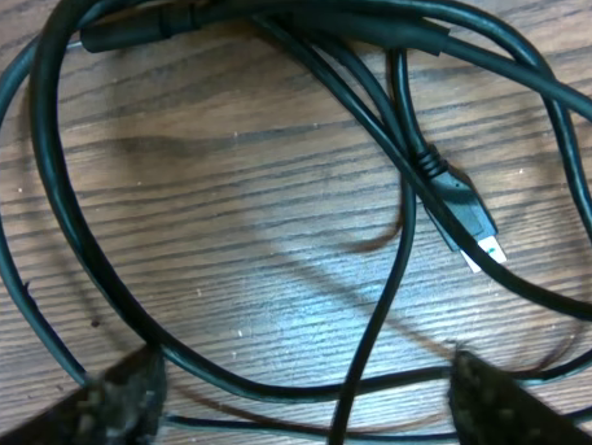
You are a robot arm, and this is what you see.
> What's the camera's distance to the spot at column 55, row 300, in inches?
I'd say 6.0 inches.
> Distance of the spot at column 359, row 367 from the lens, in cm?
That's 16.3 centimetres.
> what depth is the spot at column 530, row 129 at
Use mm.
Looks like 126 millimetres.
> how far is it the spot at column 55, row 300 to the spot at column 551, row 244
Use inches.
Around 7.0 inches.
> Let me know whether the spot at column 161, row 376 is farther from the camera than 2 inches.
Yes.
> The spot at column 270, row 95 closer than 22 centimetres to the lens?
Yes.
